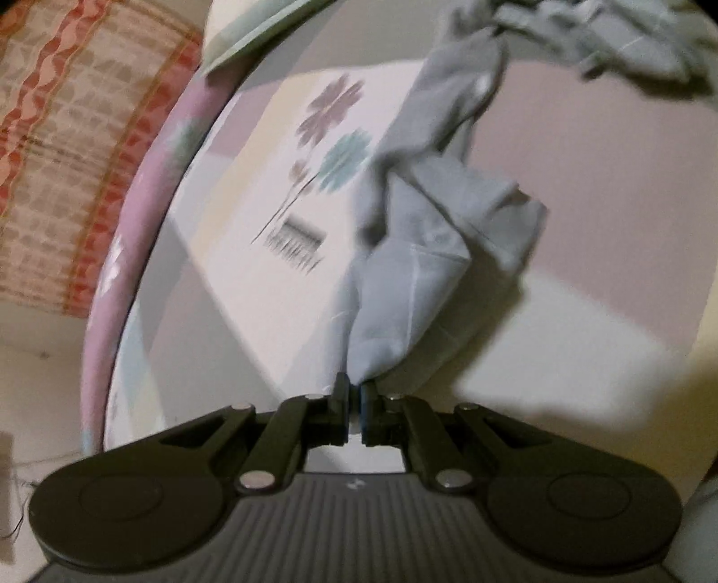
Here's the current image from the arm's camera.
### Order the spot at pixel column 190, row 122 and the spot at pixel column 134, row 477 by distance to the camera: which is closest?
The spot at pixel column 134, row 477

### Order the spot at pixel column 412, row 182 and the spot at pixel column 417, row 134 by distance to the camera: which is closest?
The spot at pixel column 412, row 182

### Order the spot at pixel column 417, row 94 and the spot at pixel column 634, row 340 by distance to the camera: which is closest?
The spot at pixel column 634, row 340

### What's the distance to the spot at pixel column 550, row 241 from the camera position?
6.3 inches

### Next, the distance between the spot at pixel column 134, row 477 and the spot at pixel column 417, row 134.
9.3 inches

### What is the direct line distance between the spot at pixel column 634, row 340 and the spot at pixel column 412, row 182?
5.8 inches

